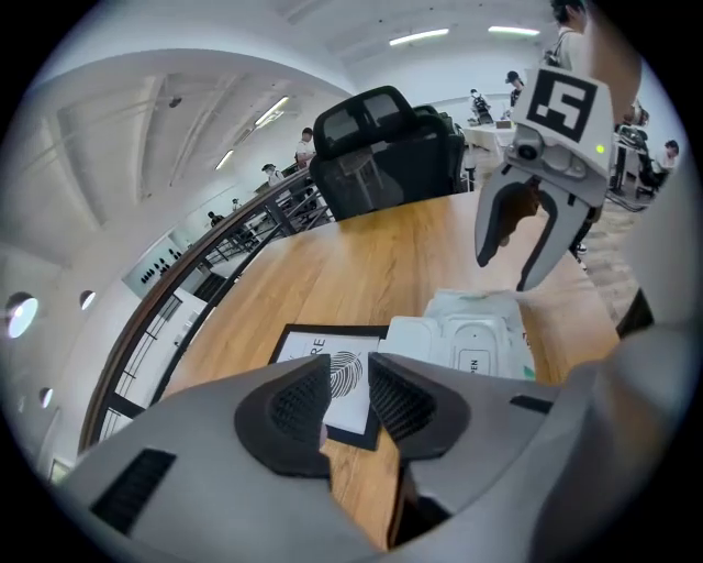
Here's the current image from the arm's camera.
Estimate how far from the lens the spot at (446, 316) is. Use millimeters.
169 millimeters
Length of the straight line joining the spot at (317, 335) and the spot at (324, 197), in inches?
23.1 inches
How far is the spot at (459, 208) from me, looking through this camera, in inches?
15.0 inches
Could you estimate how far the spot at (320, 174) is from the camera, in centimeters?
58.6 centimeters
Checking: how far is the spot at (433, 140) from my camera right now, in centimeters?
40.6 centimeters
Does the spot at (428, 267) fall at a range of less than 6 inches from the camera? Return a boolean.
false
